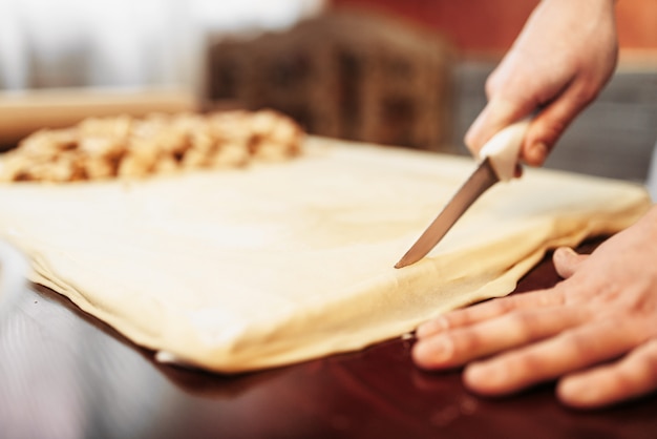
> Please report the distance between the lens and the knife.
about 636 mm
